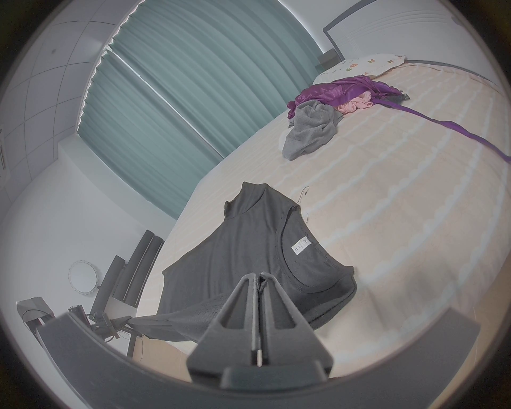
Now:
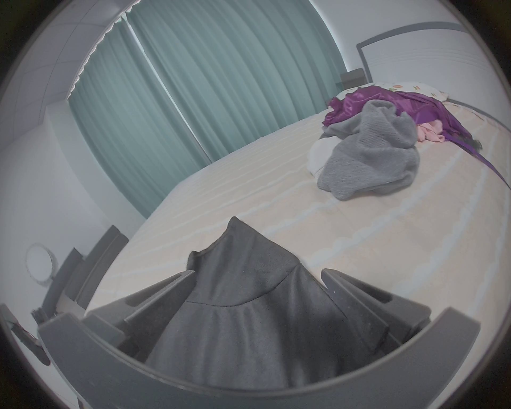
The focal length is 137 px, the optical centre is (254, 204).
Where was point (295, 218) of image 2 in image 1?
[271, 174]
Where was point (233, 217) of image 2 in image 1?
[244, 182]
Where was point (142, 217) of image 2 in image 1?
[172, 218]
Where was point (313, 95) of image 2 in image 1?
[297, 81]
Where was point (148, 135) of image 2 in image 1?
[164, 147]
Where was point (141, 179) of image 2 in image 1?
[165, 185]
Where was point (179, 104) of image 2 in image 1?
[185, 116]
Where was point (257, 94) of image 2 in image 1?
[248, 93]
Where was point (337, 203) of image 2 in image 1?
[289, 162]
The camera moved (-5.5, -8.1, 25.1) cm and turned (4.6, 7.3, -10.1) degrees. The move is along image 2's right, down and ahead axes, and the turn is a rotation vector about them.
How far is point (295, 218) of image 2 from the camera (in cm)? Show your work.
In image 1: (271, 174)
Lens distortion: small
Without the rotation = (271, 174) rotated by (-4.6, -7.3, 10.1) degrees = (257, 187)
Shift in x = 257 − 295 = -38 px
Pixels from centre = 257 − 254 = 3 px
Depth = (focal length × move right − pixels from centre × move ahead) ÷ shift = (137 × (-5.5) − 3 × 25.1) ÷ (-38) = (-753.5 − 75.3) ÷ (-38) = -828.8 ÷ (-38) = 21.8 cm
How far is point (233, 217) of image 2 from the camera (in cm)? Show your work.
In image 1: (244, 182)
Lens distortion: small
Without the rotation = (244, 182) rotated by (-4.6, -7.3, 10.1) degrees = (230, 190)
Shift in y = 190 − 217 = -27 px
Pixels from centre = 190 − 204 = -14 px
Depth = (focal length × move down − pixels from centre × move ahead) ÷ shift = (137 × (-8.1) − (-14) × 25.1) ÷ (-27) = (-1109.7 − (-351.4)) ÷ (-27) = -758.3 ÷ (-27) = 28.1 cm
